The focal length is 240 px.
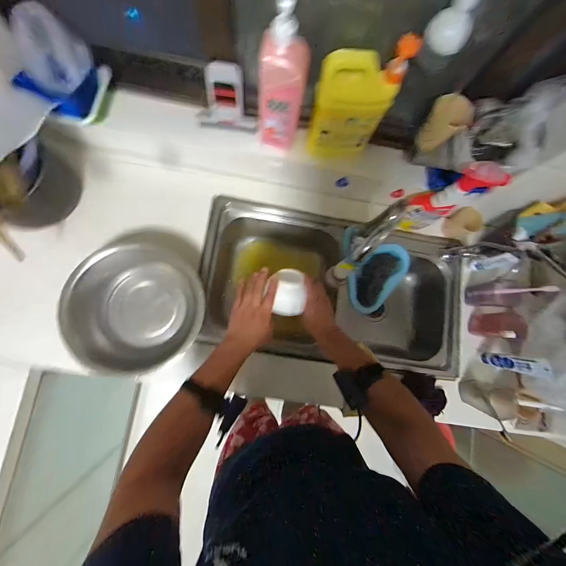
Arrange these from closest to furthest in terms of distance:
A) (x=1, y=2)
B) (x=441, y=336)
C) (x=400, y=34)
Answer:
(x=400, y=34), (x=1, y=2), (x=441, y=336)

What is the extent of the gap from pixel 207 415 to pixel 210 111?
2.144ft

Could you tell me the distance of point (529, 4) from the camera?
406mm

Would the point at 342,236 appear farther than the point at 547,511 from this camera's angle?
No

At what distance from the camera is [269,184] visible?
0.83 metres

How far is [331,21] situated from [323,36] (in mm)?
23

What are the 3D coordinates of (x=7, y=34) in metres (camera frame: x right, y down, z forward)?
(-0.535, -0.482, 0.473)

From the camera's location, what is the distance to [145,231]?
584 millimetres

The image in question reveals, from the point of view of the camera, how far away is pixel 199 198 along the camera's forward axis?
0.84 metres

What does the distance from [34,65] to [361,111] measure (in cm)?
67.8

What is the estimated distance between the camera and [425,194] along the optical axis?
62.4 cm

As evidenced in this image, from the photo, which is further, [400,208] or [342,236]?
[342,236]

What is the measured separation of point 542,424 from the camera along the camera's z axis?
596 mm

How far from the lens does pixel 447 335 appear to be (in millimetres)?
731

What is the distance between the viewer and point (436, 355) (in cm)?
75.8

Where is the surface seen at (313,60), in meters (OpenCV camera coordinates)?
(0.063, -0.458, 0.503)

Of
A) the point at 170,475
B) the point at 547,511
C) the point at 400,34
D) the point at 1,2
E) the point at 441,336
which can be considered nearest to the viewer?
the point at 170,475

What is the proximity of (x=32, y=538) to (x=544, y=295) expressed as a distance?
152.7 cm

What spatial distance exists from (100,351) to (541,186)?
1193mm

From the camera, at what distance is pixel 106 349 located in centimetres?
57.2

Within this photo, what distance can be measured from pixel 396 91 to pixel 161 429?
705 millimetres

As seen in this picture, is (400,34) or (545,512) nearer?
(400,34)

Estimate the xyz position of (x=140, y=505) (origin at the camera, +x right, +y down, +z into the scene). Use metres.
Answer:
(-0.186, 0.291, 0.318)
